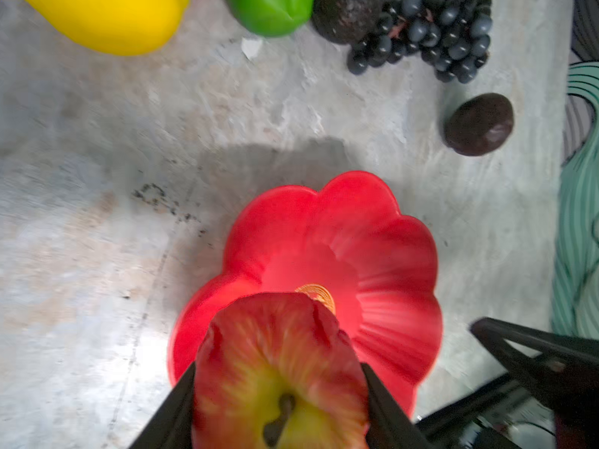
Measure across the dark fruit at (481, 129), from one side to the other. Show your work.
Real size ≈ 5.7 cm
Opposite edges: (467, 101), (492, 150)
Apparent size = √((492 - 467)² + (150 - 101)²) = 55 px
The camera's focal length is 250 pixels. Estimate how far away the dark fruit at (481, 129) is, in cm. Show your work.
Distance from the camera = focal length · real size / apparent size = 250 · 5.7 / 55 = 25.9 cm
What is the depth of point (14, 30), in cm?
15.2
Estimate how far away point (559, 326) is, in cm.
50.4
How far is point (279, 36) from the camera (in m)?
0.206
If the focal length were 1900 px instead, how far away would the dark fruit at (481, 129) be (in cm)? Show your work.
Distance from the camera = focal length · real size / apparent size = 1900 · 5.7 / 55 = 196.9 cm
